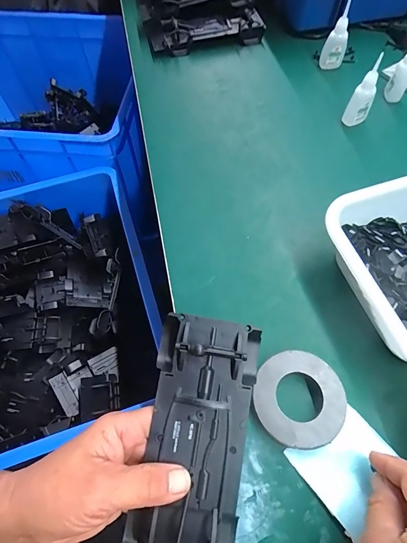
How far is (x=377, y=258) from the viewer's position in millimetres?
301

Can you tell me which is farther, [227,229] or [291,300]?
[227,229]

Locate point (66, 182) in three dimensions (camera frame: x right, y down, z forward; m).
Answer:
(-0.280, -0.183, 0.634)

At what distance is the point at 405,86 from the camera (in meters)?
0.448

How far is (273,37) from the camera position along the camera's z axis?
0.550 meters

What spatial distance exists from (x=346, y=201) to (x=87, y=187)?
54.5cm

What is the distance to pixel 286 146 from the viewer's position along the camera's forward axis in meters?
0.429

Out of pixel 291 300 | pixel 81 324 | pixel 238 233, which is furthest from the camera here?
pixel 81 324

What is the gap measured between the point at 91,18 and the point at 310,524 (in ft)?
3.769

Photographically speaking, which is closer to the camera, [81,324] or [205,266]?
[205,266]

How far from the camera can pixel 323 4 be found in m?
0.512

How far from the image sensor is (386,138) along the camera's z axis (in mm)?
445

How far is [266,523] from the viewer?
23.7 cm

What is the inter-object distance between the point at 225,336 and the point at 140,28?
0.619 meters

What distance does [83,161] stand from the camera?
68.1 cm

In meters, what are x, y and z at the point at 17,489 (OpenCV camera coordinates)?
(-0.117, 0.137, 0.196)

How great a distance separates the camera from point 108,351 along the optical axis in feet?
1.902

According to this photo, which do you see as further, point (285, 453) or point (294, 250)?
point (294, 250)

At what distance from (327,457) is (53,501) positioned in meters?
0.205

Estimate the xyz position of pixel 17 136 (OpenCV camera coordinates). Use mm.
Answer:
(-369, -268, 615)

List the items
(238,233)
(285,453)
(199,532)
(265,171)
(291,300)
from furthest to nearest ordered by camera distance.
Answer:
(265,171)
(238,233)
(291,300)
(285,453)
(199,532)

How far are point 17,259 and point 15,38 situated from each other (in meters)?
0.680

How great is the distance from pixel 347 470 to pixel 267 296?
16.0cm
